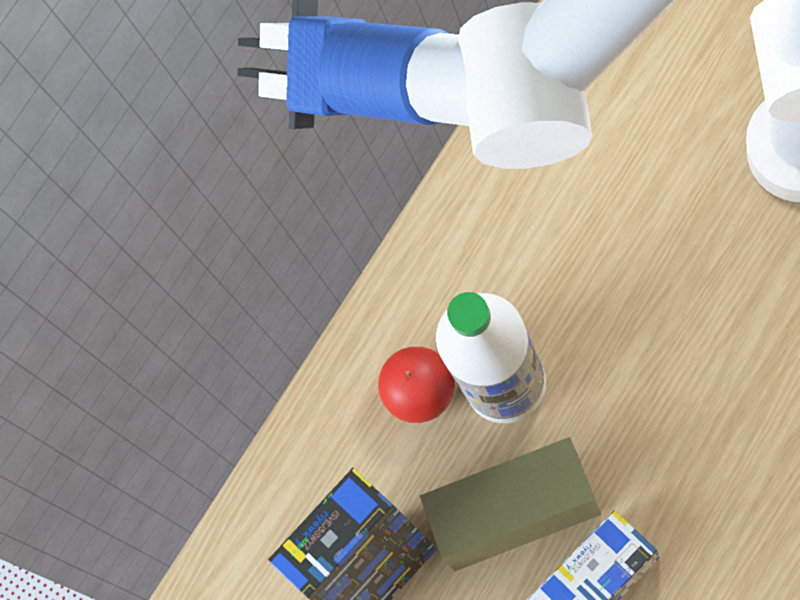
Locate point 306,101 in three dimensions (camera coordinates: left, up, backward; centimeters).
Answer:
(6.0, 12.7, -121.1)

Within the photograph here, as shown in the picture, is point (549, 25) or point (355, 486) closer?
point (549, 25)

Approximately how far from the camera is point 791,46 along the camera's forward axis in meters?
1.314

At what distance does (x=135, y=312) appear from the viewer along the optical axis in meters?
2.004

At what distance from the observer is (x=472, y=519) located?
1.450 metres

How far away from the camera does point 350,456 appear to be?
154.8 centimetres

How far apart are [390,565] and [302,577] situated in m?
0.121

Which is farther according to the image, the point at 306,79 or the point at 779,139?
the point at 779,139

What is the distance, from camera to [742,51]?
1.588 metres

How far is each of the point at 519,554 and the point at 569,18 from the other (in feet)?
1.846

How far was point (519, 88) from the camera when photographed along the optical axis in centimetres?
107.6

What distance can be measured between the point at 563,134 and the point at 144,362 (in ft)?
3.530

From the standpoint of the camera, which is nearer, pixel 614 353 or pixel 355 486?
pixel 355 486

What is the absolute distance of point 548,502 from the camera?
1.443 meters

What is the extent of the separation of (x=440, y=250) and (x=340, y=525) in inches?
12.88

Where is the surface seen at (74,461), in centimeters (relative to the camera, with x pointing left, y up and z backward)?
(35.2, -17.5, -205.7)

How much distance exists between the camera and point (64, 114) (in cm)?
168.4
